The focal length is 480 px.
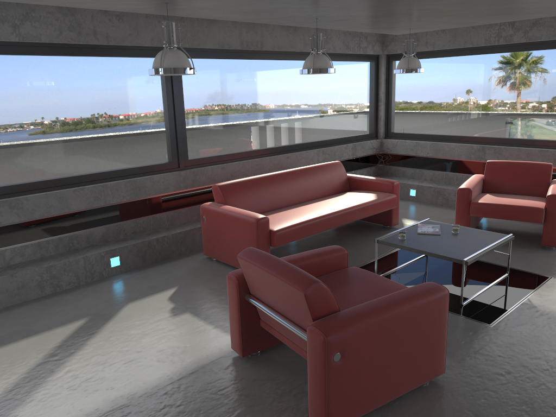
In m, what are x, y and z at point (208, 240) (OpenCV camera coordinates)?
(-0.81, 0.38, 5.59)

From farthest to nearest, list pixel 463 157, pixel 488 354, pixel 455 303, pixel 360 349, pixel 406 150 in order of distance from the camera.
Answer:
pixel 406 150 > pixel 463 157 > pixel 455 303 > pixel 488 354 > pixel 360 349

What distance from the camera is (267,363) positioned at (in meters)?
3.50

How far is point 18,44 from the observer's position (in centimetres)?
467

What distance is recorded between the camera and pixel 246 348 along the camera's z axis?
11.5 ft

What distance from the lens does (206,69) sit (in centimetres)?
625

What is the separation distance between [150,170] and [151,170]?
0.02m

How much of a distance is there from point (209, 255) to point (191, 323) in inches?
61.7

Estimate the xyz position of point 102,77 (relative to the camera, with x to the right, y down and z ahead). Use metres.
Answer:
(-1.95, -1.45, 5.35)

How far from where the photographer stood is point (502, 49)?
7.16m

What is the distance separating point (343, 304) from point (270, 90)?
14.8ft

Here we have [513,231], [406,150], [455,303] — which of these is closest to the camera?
[455,303]

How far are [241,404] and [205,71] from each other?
445cm

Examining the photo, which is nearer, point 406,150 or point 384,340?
point 384,340

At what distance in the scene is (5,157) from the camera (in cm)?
482

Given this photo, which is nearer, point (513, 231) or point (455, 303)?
point (455, 303)

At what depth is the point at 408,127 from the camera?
28.3 ft

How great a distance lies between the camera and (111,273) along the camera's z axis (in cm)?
528

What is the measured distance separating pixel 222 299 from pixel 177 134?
240cm

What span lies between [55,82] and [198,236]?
7.73ft

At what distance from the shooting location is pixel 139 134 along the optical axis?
5.76 m

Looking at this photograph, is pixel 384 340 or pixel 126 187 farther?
pixel 126 187

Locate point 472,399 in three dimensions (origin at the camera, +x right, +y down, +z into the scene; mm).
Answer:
(1220, 1203, 3027)
